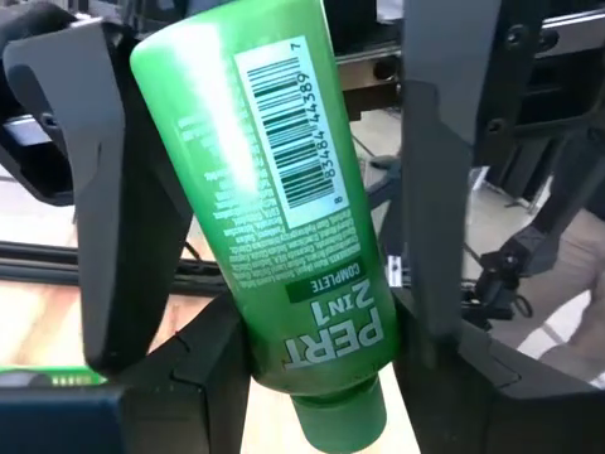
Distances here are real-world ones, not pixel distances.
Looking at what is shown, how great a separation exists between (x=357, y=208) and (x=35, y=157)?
0.349 ft

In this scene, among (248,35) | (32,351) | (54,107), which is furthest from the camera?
(32,351)

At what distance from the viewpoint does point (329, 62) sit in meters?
0.075

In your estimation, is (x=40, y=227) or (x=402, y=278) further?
(x=40, y=227)

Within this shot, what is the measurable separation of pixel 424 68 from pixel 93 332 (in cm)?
7.9

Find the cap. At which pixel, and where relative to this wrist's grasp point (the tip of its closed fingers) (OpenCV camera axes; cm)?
(342,419), offset (0.4, 2.4, -1.6)

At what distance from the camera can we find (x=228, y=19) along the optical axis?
0.216 feet

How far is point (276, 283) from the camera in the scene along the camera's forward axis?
0.265ft

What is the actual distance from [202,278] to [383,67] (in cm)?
55.1

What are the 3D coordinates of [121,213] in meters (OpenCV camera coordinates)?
(-0.036, -0.003, 0.080)

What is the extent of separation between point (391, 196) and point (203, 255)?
1.032 ft

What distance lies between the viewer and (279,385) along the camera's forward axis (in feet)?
0.290

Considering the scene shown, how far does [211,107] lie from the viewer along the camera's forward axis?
7.1 centimetres

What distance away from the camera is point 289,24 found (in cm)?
6.9

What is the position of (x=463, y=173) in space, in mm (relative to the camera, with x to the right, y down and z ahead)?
(29, -10, 75)

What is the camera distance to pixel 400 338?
0.093 meters

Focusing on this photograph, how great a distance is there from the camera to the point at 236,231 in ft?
0.259

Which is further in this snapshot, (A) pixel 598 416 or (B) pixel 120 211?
(B) pixel 120 211
